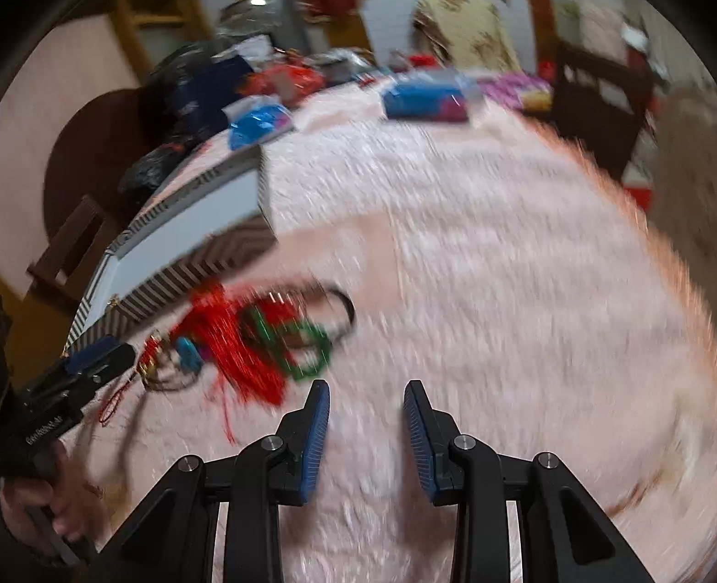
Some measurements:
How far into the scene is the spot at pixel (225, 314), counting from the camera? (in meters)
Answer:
0.173
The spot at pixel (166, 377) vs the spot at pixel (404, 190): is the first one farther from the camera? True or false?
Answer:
False.
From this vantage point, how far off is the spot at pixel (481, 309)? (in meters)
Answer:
0.143
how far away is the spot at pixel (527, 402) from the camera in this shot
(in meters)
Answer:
0.106
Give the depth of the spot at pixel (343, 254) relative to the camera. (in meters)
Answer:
0.198
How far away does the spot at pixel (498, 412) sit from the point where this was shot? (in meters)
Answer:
0.108
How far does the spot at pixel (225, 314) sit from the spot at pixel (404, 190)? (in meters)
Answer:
0.174
